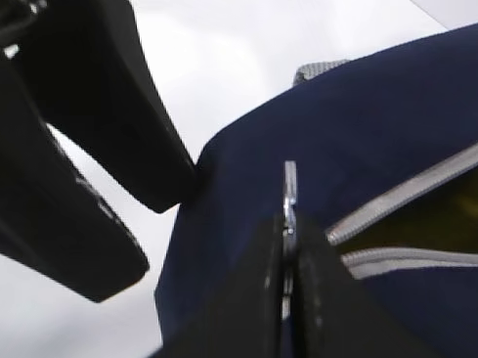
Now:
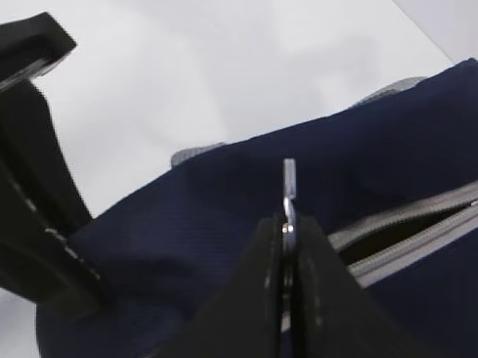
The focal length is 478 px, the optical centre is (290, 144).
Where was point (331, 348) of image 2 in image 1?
on the gripper
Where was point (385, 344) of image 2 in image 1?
on the gripper
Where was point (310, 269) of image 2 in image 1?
on the gripper
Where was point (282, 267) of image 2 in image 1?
on the gripper
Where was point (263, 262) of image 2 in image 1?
on the gripper
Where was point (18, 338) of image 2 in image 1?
out of view
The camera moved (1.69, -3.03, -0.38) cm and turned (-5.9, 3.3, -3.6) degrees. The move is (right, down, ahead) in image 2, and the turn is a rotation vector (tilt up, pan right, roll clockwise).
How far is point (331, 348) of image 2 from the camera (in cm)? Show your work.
In image 1: it moves with the camera, so can't triangulate
Depth by eye ≈ 6.6 cm
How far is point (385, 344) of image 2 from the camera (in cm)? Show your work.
In image 1: it moves with the camera, so can't triangulate
Depth by eye ≈ 6.7 cm
